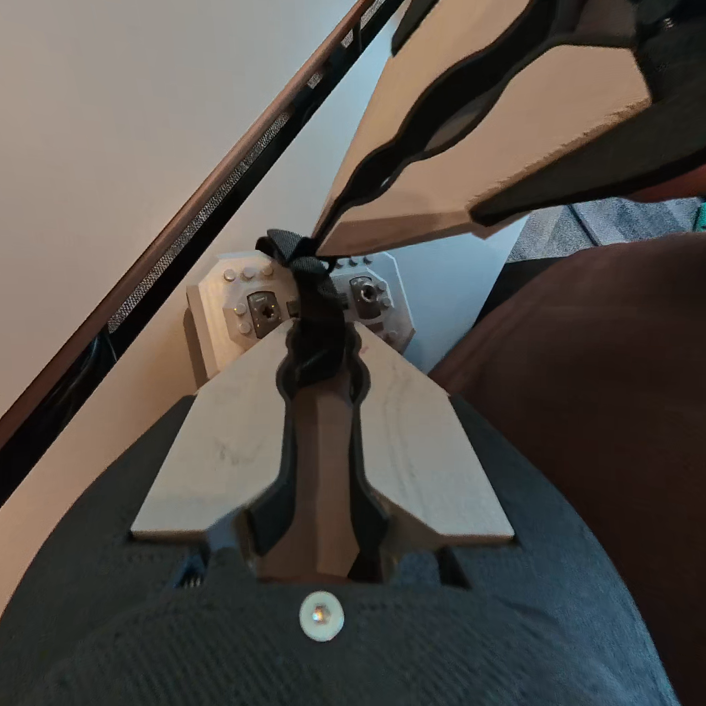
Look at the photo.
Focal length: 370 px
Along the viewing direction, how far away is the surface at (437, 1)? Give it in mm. 107
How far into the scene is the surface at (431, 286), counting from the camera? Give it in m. 0.239
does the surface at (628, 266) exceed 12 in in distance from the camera no
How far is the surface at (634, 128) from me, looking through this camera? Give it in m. 0.085
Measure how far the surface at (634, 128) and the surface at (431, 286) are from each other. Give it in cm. 15.5
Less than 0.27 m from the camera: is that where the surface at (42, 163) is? yes
